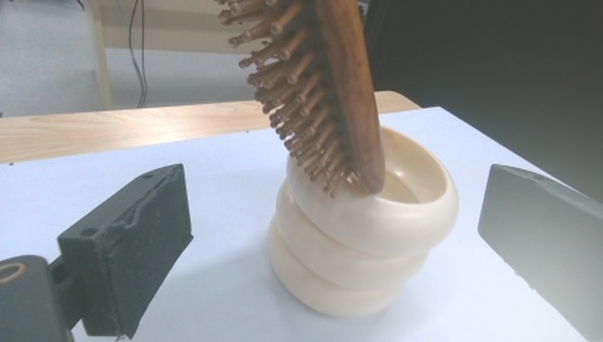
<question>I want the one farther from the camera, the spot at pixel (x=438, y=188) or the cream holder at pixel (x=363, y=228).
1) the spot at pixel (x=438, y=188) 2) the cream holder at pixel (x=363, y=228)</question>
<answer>1)</answer>
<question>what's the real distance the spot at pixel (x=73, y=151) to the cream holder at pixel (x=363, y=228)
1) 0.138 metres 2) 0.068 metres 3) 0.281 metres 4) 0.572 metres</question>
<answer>3)</answer>
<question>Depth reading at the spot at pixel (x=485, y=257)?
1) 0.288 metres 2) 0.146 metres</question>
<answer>1)</answer>
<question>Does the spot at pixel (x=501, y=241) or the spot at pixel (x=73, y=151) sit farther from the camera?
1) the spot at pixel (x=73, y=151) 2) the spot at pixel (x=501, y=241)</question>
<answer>1)</answer>
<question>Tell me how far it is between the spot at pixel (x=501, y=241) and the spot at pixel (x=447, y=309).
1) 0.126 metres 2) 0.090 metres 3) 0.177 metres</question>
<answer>3)</answer>
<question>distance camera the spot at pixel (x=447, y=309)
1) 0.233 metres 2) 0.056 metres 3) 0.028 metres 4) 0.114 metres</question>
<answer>1)</answer>
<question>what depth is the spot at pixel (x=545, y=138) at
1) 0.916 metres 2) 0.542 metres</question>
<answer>1)</answer>
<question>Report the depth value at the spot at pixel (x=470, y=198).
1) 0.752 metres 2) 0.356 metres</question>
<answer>2)</answer>
